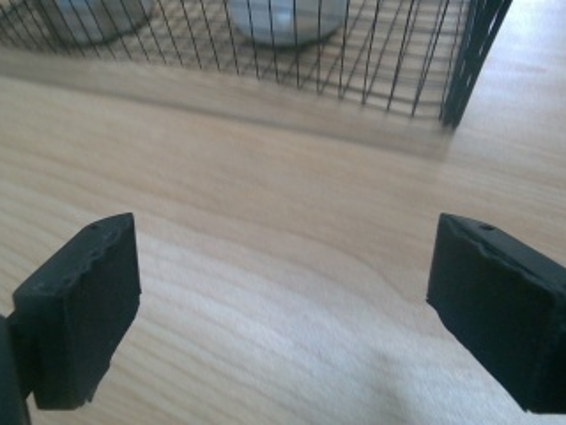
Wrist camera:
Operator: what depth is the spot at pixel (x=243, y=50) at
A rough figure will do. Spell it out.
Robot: twenty-six centimetres
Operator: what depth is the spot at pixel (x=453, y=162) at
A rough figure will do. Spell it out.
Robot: nineteen centimetres
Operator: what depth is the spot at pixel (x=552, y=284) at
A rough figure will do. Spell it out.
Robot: seven centimetres
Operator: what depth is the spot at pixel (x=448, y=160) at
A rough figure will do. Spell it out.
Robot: nineteen centimetres
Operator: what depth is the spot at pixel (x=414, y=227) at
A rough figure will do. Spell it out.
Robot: seventeen centimetres
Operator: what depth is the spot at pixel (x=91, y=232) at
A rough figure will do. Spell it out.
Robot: eight centimetres
